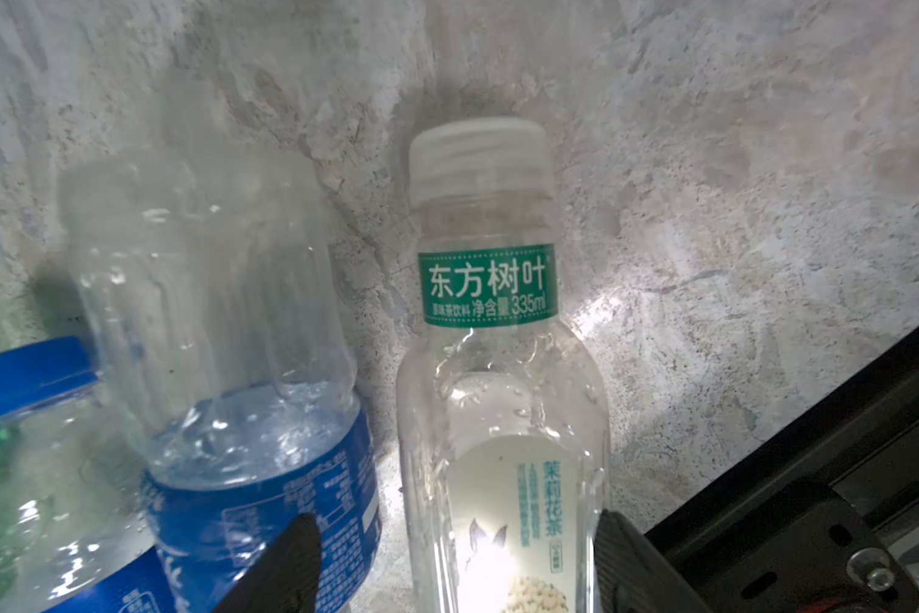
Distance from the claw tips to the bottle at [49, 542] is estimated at 13.8 cm.
